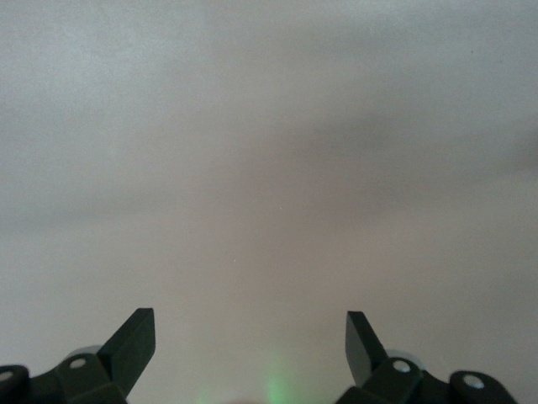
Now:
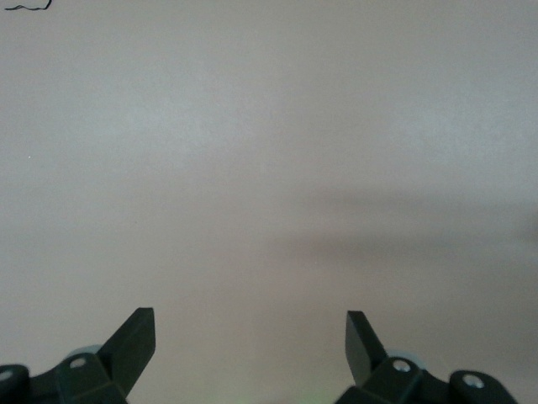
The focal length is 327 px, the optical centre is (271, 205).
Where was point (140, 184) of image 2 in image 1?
out of view
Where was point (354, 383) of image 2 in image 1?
on the gripper
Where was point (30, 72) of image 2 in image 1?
out of view
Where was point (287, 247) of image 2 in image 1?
[191, 252]
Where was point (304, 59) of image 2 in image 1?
out of view
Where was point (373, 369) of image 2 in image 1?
on the gripper
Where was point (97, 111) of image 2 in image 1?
out of view
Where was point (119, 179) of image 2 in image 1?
out of view
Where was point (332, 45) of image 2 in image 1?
out of view
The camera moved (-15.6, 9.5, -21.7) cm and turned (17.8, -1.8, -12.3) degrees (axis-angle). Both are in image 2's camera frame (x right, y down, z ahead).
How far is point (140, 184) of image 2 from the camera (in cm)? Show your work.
In image 1: out of view, so can't triangulate
Depth by eye ≈ 61.6 cm
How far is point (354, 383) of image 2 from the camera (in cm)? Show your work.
In image 1: it moves with the camera, so can't triangulate
Depth by eye ≈ 68.4 cm
